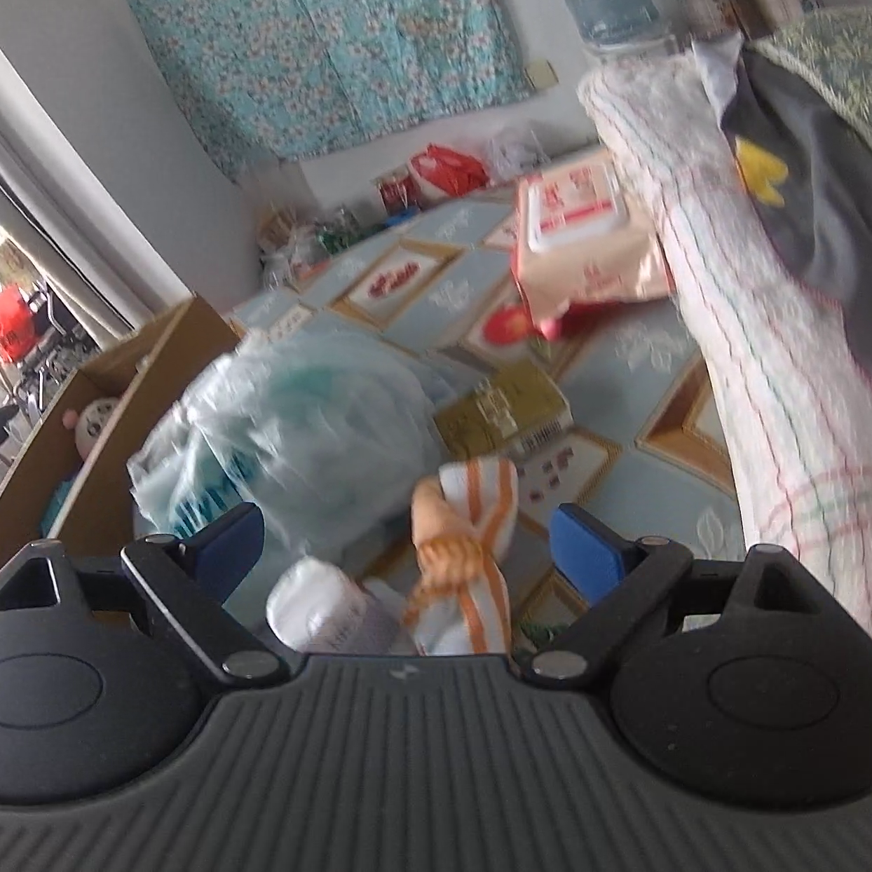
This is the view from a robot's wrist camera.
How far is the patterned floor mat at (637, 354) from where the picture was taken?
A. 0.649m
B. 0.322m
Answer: B.
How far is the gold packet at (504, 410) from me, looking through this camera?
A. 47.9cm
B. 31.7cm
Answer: B.
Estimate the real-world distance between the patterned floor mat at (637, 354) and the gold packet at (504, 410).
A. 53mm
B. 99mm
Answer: B.
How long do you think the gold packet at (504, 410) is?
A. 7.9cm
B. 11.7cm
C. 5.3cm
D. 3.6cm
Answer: A.
